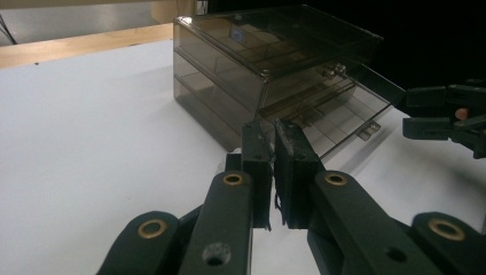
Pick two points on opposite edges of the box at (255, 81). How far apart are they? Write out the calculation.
Real span ≈ 28.2 cm
Opposite edges: (174, 81), (386, 81)
Span in pixels = 386 − 174 = 212 px
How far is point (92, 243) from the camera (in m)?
0.184
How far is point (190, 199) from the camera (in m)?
0.224
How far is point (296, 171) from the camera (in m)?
0.078
